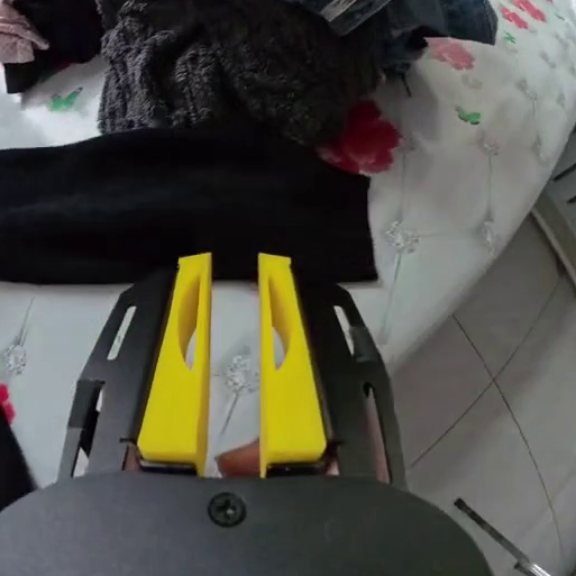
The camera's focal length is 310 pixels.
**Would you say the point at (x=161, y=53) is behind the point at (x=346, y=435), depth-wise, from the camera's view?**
Yes.

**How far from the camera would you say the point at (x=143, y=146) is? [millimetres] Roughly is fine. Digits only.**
279

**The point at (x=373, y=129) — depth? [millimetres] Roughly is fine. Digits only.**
350

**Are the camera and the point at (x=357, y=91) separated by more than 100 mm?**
Yes.

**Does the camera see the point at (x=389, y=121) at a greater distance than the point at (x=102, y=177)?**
Yes.

